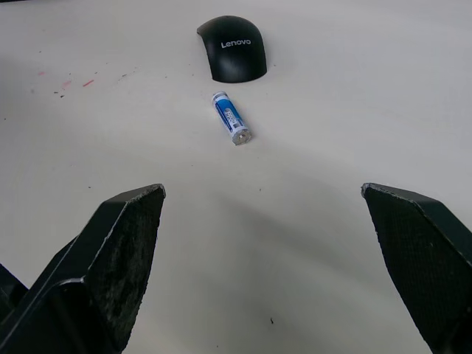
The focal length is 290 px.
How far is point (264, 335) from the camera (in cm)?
11.6
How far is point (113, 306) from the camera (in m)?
0.063
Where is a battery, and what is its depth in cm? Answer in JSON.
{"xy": [231, 118], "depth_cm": 20.6}
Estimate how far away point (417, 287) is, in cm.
7.2
